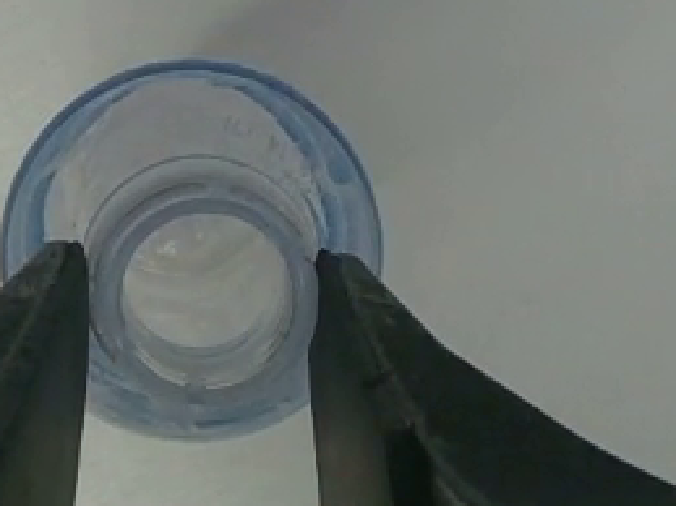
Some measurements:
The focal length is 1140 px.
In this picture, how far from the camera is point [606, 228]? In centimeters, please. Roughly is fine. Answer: 38
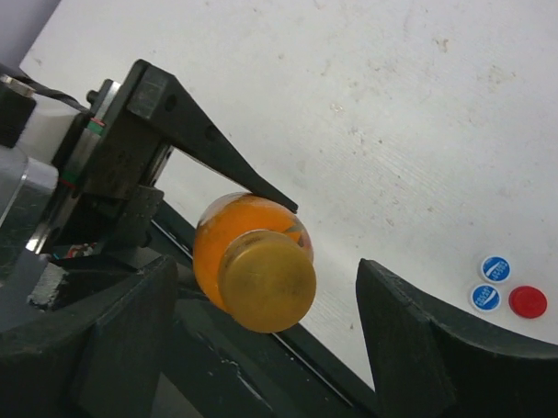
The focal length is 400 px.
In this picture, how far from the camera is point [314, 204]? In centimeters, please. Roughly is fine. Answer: 47
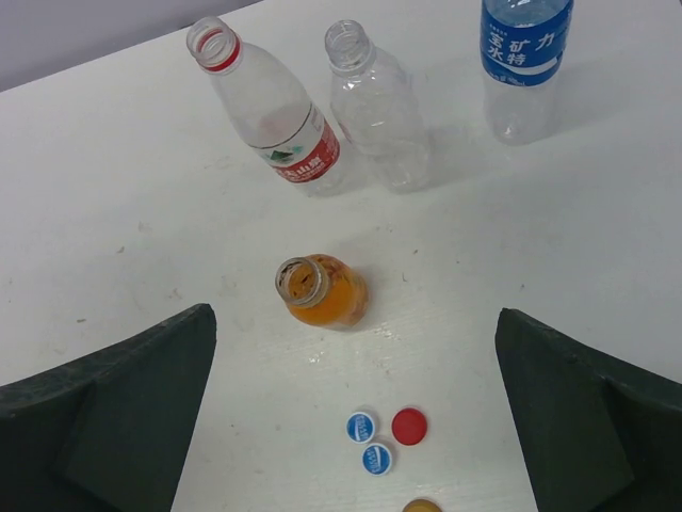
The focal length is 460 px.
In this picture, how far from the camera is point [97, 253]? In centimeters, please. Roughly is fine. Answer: 57
